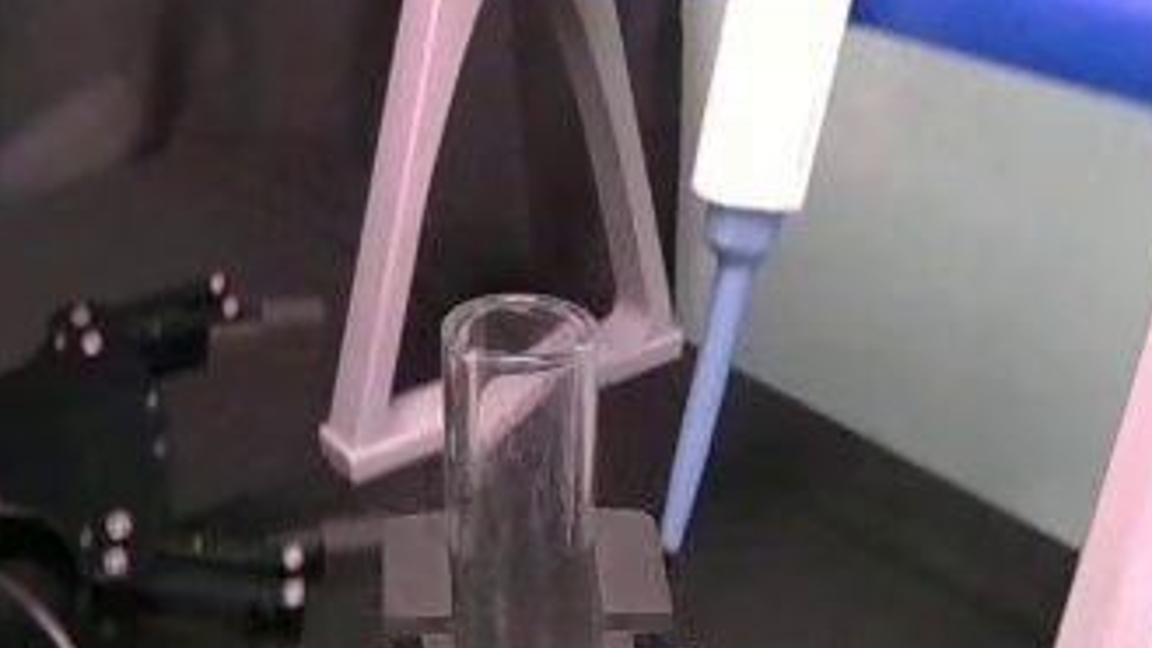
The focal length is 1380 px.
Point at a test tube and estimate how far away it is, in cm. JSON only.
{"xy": [530, 635], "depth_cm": 14.3}
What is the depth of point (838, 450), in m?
0.540
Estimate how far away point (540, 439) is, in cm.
14.1
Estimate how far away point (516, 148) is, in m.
0.964
